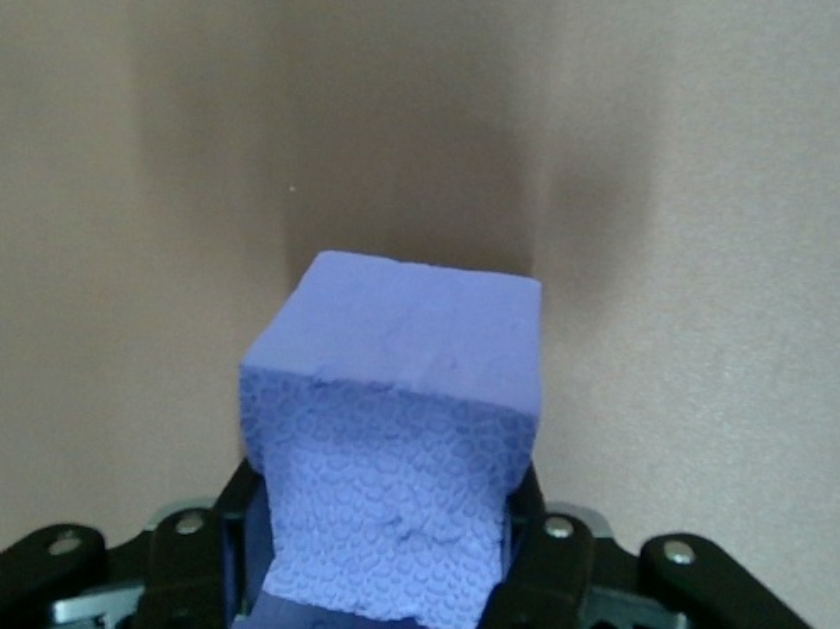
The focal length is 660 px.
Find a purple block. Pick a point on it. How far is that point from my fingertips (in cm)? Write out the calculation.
Where the fingertips would meet: at (391, 491), depth ≈ 16.4 cm
Purple block: at (391, 379), depth ≈ 12.0 cm
Forward = object depth − fingertip depth = 12.0 − 16.4 = -4.4 cm
Right of the fingertips ≈ 0.3 cm
Down from the fingertips ≈ -3.7 cm
Straight-line distance = √(forward² + right² + down²) = √((-4.4)² + 0.3² + (-3.7)²) = 5.8 cm
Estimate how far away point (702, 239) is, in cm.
16.8
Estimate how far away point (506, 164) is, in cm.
17.6
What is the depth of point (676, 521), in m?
0.186
